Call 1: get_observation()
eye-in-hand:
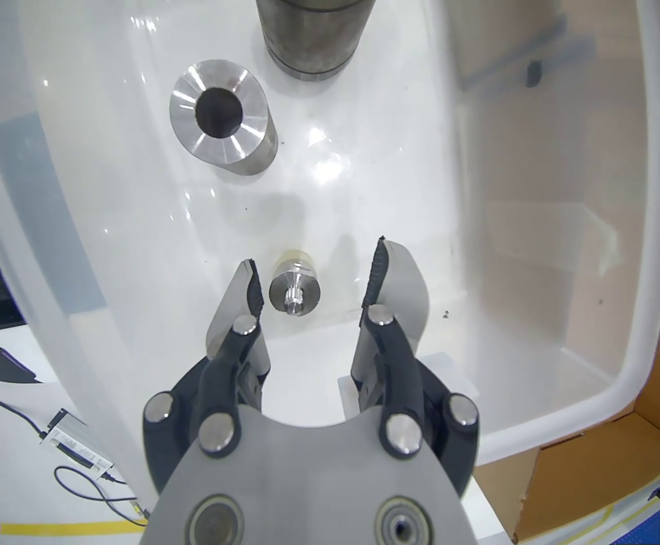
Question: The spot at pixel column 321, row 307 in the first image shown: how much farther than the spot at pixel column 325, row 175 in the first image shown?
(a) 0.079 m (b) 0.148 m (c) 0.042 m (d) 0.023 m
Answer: (d)

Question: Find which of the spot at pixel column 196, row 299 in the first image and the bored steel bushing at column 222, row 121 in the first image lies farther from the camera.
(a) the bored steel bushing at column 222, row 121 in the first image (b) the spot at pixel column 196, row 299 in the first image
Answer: (b)

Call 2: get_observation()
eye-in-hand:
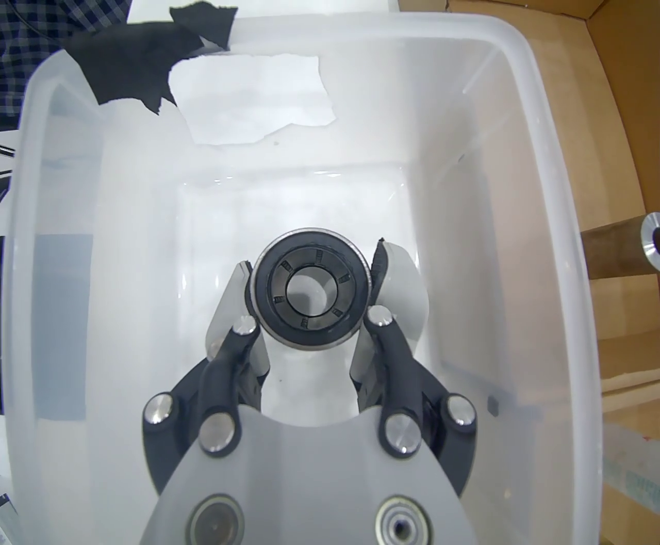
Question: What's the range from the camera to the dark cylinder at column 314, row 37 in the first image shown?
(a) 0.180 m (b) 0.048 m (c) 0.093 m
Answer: (c)

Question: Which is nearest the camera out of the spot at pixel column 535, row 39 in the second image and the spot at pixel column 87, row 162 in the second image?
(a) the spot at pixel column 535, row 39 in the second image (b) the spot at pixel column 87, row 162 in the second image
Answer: (b)

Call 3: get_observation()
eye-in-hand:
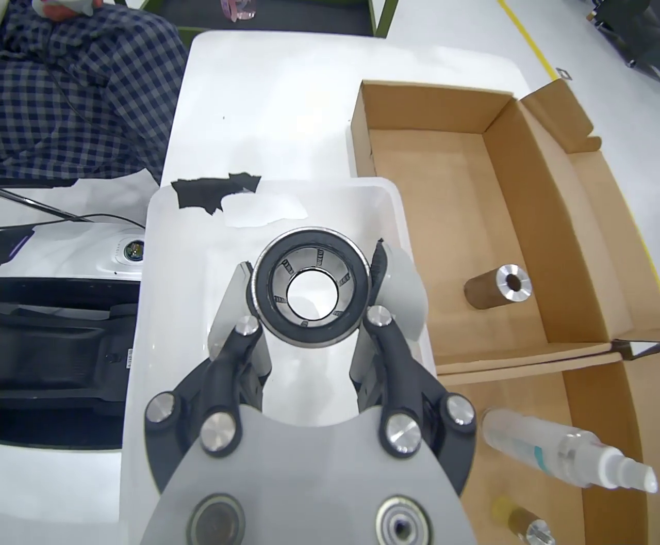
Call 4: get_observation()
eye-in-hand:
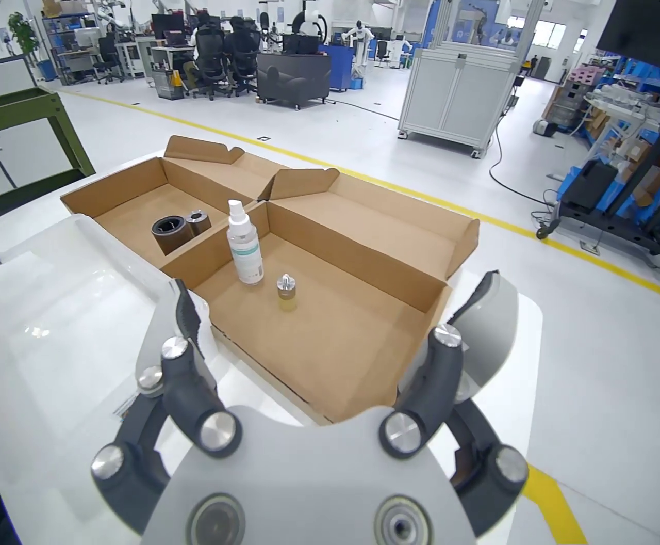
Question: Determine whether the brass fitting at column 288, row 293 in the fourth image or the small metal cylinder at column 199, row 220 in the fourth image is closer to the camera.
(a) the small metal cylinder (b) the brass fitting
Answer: (b)

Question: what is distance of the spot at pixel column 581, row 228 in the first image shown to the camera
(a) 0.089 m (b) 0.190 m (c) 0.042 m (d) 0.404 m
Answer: (a)

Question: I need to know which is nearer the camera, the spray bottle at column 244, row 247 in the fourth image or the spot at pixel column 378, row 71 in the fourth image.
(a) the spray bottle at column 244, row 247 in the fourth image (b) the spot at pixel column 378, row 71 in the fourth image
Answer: (a)

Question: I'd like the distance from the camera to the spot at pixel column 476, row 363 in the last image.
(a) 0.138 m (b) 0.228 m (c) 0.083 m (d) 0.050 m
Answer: (c)

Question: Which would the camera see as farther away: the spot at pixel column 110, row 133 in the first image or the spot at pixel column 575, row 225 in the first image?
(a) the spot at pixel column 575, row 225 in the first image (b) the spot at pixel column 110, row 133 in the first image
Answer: (b)

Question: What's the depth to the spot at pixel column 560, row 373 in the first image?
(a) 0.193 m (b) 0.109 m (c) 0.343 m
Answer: (b)

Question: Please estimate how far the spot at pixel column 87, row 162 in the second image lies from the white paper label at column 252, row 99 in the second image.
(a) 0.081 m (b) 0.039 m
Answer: (a)

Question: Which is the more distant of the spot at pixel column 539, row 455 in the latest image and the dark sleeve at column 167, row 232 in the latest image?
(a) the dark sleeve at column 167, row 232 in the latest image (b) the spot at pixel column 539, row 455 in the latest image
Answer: (b)

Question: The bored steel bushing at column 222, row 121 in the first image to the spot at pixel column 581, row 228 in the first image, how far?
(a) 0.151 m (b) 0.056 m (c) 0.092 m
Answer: (a)

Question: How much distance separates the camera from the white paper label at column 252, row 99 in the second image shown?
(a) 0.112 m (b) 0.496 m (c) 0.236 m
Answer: (a)

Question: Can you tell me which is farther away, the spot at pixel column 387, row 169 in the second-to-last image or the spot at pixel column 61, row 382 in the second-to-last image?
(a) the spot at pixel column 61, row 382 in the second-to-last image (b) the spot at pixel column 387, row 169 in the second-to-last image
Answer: (a)

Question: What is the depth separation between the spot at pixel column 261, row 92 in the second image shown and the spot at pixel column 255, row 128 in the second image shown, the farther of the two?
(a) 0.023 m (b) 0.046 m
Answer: (a)

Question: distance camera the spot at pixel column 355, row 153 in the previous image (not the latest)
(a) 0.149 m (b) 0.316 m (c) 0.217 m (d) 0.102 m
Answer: (b)

